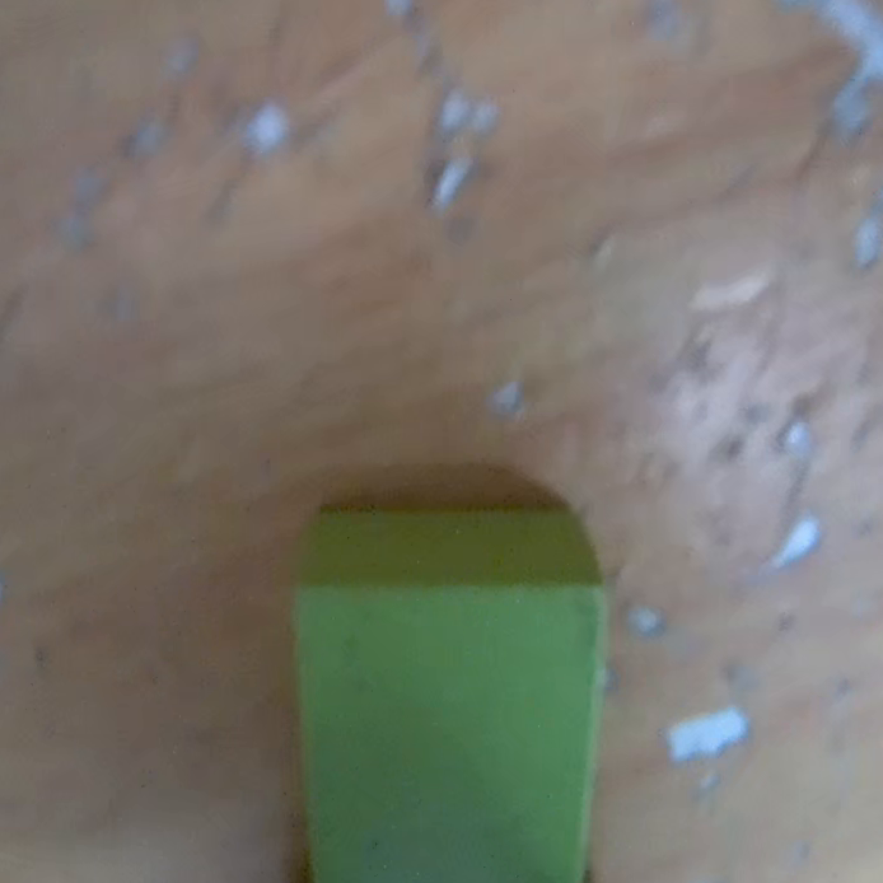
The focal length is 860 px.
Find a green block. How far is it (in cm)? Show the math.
Position in the image: (473, 730)
Edge pixels: (310, 857), (586, 855)
Size in pixels = √((586 - 310)² + (857 - 855)²) = 276 px
True size ≈ 2.4 cm
Distance from the camera = focal length · true size / size in pixels = 860 · 2.4 / 276 = 7.5 cm
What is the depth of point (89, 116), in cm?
6.1
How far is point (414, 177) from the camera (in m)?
0.064
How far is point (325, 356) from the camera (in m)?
0.069
